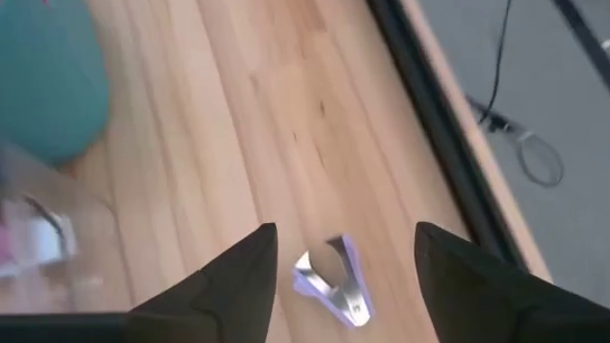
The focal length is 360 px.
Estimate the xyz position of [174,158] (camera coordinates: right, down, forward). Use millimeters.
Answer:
(-100, -10, 281)

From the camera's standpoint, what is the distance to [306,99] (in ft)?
0.990

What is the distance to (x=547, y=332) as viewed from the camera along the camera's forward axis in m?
0.054

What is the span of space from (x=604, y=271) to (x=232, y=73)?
122.4 cm

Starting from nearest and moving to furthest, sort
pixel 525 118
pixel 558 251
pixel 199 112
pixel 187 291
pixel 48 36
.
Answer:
1. pixel 187 291
2. pixel 48 36
3. pixel 199 112
4. pixel 558 251
5. pixel 525 118

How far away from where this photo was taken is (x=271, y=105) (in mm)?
301

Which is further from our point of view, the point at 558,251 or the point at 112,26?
the point at 558,251

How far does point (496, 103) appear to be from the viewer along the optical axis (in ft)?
3.930

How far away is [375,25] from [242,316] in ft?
0.998

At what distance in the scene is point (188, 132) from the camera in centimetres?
29.0

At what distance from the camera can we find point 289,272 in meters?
0.255

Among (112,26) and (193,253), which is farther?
(112,26)

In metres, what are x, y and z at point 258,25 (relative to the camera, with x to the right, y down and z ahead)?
(-0.041, -0.131, 0.327)

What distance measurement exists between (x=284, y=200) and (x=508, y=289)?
216mm

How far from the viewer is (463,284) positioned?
7.7 centimetres

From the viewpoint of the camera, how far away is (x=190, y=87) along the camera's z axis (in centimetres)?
30.7

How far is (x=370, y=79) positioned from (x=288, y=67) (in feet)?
0.231

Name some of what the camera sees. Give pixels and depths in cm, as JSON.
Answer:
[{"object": "lilac staple remover", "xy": [348, 302], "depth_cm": 22.8}]
